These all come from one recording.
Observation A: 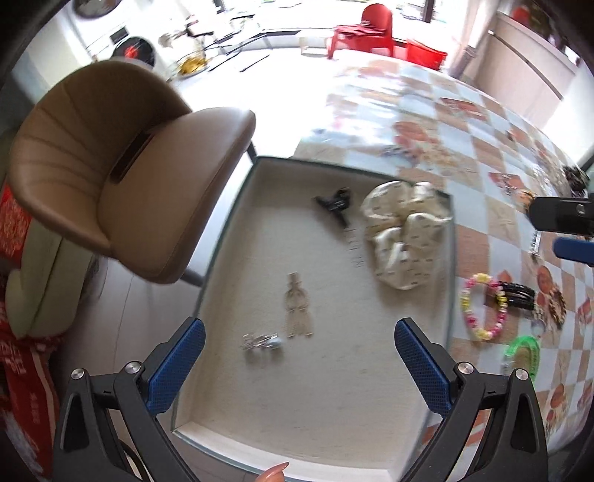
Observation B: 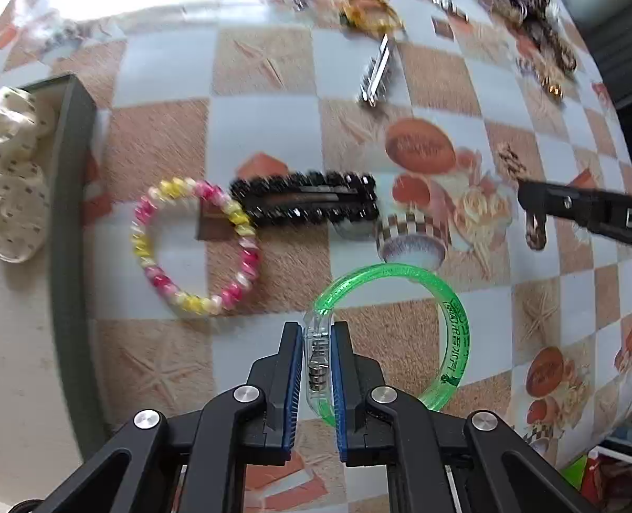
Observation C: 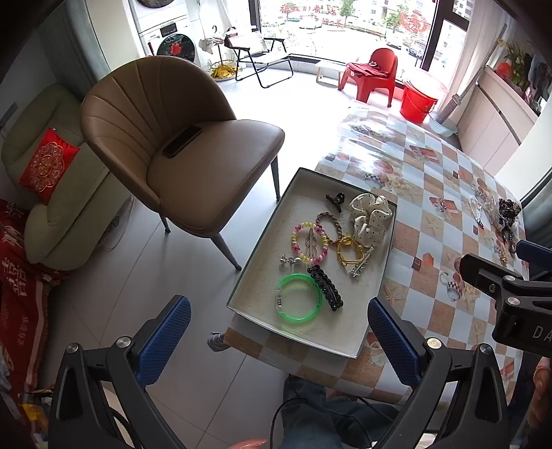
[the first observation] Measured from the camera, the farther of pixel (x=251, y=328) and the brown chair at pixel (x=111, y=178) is the brown chair at pixel (x=111, y=178).
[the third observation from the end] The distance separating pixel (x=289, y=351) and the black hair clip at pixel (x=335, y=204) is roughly 0.143 metres.
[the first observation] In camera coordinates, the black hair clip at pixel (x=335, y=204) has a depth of 0.215 metres.
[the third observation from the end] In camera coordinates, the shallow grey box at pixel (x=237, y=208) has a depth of 0.210 metres.
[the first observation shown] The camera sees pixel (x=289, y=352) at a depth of 0.189 metres.
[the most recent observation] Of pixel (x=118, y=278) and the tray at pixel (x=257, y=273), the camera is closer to the tray at pixel (x=257, y=273).
